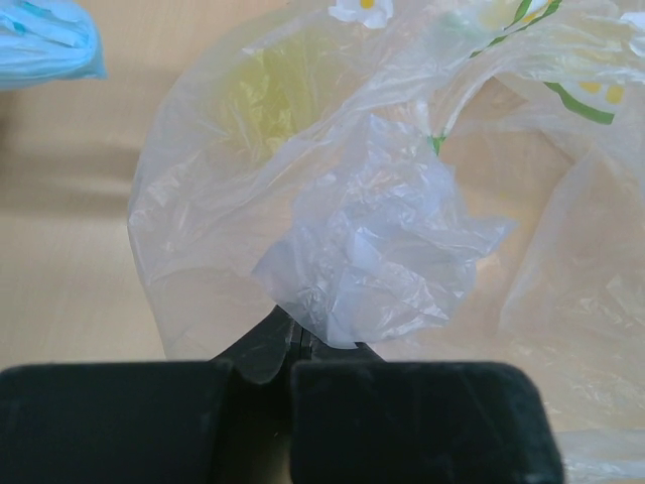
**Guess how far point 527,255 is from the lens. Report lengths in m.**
0.320

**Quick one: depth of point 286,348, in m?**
0.086

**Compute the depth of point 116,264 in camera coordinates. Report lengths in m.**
0.249

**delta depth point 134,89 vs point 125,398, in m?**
0.230

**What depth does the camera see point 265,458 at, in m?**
0.061

